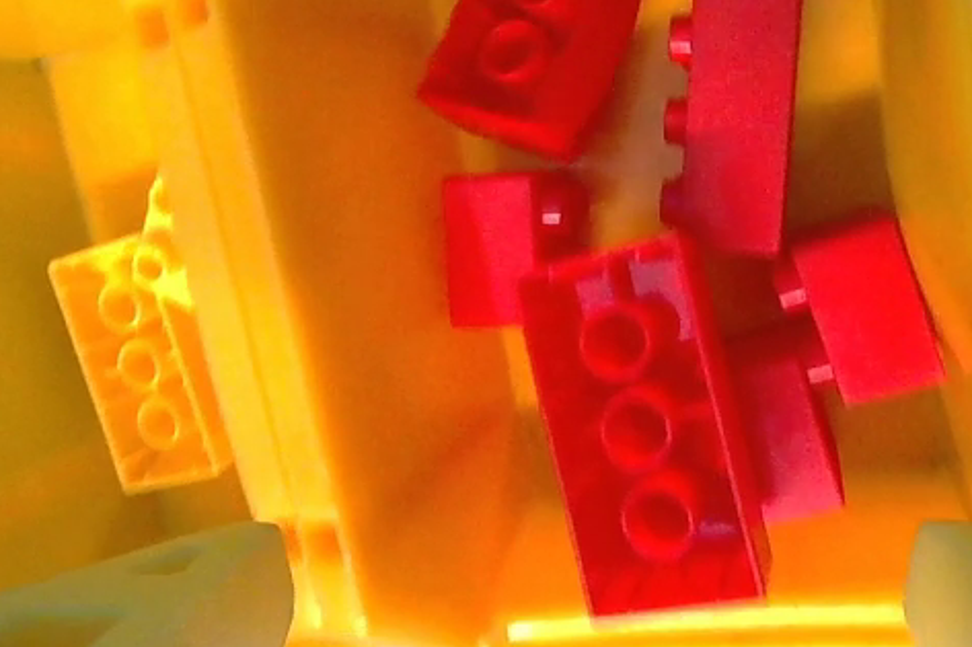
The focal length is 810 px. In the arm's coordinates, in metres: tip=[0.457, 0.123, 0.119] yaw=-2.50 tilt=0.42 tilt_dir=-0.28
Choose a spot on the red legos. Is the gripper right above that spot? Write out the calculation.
Red legos: at (644, 420)
Spot straight below the gripper: (667, 430)
Error right in the picture ≈ -0.004 m
Error up in the picture ≈ 0.001 m
Picture right, in the arm's axes = (cos(yaw), sin(yaw)) = (cos(-2.50), sin(-2.50)) = (-0.801, -0.598)
Picture up, in the arm's axes = (-sin(yaw), cos(yaw)) = (0.598, -0.801)
Move = error right × picture right + error up × picture up = -0.004 × (-0.801, -0.598) + 0.001 × (0.598, -0.801) = (0.004, 0.002) m
Target = tip + move = (0.457, 0.123) + (0.004, 0.002) = (0.461, 0.125) m
Length of the move = √(0.004² + 0.002²) = 0.004 m
Lined up (within 0.02 m)? 0.004 < 0.02, so yes
